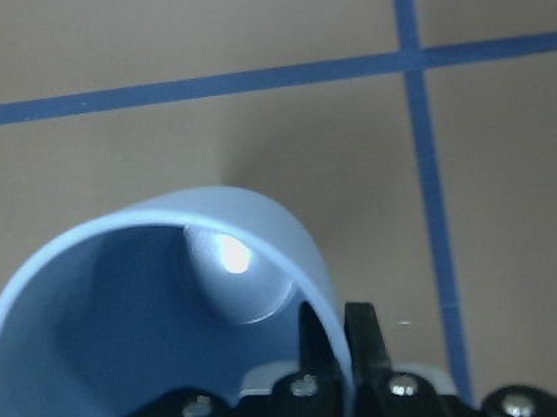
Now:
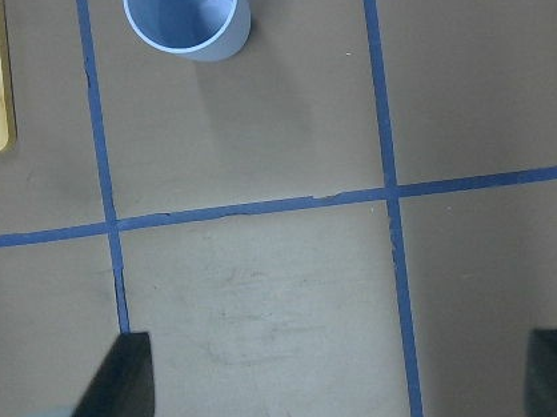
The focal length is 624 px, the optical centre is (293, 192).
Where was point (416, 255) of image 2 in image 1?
out of view
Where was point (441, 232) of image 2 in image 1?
out of view
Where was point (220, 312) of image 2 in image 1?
out of view
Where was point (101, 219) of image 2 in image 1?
out of view
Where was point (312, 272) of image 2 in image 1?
out of view
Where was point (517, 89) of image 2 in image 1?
out of view
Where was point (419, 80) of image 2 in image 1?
[514, 372]
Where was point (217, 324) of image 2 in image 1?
out of view
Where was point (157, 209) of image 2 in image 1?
out of view
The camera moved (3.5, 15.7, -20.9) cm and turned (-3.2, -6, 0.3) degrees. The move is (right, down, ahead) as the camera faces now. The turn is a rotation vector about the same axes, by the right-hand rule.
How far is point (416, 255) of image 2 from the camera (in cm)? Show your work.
Match in image 1: out of view, so can't triangulate
Estimated depth ≈ 50.4 cm
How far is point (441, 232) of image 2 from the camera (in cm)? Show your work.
Match in image 1: out of view, so can't triangulate
Estimated depth ≈ 50.0 cm
